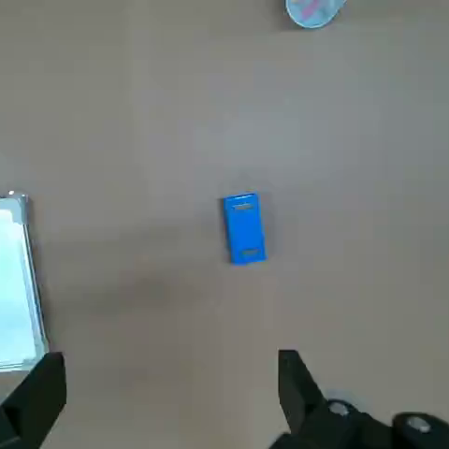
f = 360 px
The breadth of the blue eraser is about 6.0 cm.
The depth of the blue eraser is 56.7 cm.
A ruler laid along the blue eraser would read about 11.2 cm.
